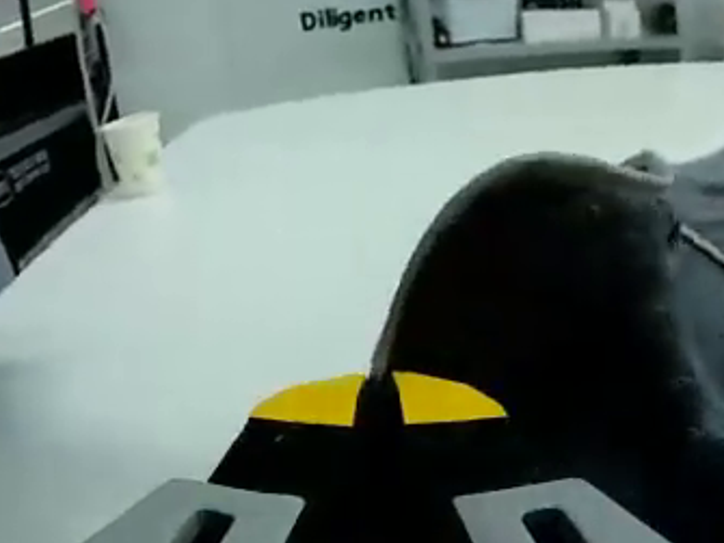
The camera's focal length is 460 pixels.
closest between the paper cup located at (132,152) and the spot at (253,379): the spot at (253,379)
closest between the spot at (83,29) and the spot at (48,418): the spot at (48,418)
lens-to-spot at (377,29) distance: 229 cm
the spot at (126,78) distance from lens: 211 cm
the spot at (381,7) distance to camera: 223 cm
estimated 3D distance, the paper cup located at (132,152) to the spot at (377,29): 224 cm
